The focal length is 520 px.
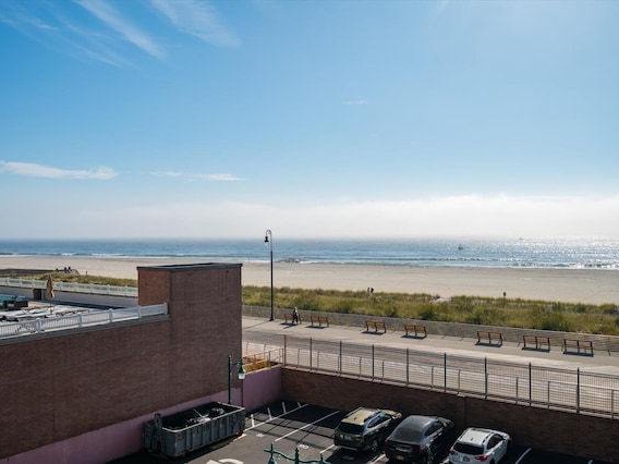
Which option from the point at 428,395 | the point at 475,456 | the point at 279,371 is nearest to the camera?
the point at 475,456

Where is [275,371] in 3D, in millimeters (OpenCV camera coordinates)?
(-1726, 7061, 26188)

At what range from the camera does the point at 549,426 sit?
19.5 m

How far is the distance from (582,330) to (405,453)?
22.6 m

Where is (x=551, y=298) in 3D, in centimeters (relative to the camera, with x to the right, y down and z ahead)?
(2994, 830, 6387)

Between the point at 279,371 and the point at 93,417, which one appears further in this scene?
the point at 279,371

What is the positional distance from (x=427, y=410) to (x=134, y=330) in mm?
12553

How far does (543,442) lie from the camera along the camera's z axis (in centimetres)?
1959

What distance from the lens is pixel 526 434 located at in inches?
785

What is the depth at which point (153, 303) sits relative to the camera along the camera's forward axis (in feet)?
72.9

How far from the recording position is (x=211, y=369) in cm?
2334

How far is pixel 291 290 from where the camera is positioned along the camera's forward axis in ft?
205

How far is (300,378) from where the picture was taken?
84.9 ft

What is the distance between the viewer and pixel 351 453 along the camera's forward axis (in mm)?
19340

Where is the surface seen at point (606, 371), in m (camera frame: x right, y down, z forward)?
(14.26, 6.74, 24.82)

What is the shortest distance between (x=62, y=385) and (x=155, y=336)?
4.06m

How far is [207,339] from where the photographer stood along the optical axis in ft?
76.0

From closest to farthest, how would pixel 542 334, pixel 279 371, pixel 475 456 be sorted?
pixel 475 456 → pixel 279 371 → pixel 542 334

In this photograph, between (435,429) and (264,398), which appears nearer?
(435,429)

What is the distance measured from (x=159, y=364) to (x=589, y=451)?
16.6 metres

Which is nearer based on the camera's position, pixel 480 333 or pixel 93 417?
pixel 93 417

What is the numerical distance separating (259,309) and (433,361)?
2094 centimetres

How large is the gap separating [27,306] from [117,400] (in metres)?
11.3
